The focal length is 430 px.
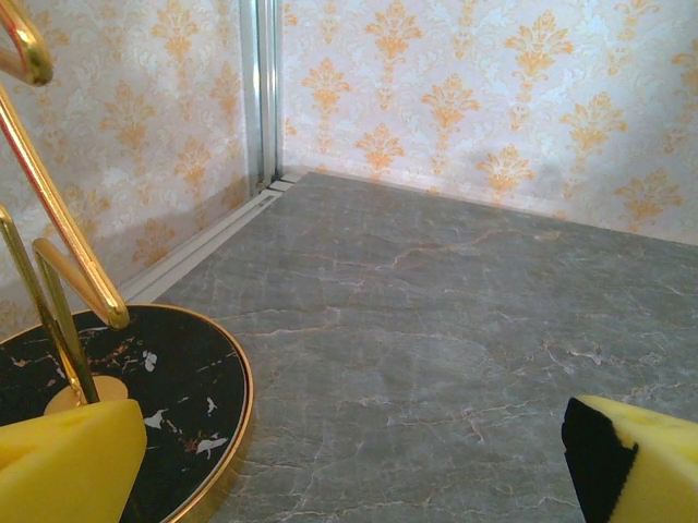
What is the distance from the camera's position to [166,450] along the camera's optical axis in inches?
7.35

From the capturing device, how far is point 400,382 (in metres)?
0.253

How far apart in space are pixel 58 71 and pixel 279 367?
254 millimetres

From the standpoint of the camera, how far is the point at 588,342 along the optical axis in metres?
0.292

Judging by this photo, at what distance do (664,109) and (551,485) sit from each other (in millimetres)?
369

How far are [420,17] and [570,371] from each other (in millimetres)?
360

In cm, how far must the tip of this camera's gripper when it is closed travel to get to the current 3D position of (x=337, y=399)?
15.3

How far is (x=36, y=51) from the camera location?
0.274 ft

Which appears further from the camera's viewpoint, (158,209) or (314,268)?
(158,209)

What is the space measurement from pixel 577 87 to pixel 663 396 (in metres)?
0.294

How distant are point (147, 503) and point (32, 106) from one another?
0.265 m

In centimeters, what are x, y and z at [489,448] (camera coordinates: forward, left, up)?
(21.9, -7.5, -9.6)

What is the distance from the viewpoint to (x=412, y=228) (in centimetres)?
41.8

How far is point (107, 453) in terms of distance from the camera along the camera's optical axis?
0.271 feet

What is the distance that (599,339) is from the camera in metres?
0.296

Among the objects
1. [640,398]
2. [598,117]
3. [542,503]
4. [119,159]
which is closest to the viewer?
[542,503]

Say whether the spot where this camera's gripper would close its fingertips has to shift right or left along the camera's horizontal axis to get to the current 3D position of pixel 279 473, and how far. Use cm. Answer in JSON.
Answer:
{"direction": "left", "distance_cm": 3.1}

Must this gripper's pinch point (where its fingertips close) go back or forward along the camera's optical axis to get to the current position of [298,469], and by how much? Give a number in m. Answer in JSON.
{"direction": "forward", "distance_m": 0.111}

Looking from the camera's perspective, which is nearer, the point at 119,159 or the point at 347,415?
the point at 347,415

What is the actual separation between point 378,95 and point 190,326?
34.5 cm

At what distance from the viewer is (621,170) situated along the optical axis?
42.8cm

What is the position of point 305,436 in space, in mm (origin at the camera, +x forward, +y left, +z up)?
(219, 19, -89)

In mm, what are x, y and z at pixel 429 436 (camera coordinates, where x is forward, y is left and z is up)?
(224, -45, -91)

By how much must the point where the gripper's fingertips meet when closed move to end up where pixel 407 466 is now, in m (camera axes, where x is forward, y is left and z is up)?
(0.115, -0.030, -0.065)

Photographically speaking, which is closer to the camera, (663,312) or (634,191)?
(663,312)

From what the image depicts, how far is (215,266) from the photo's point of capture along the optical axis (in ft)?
1.130

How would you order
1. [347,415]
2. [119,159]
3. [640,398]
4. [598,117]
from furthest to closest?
[598,117]
[119,159]
[640,398]
[347,415]
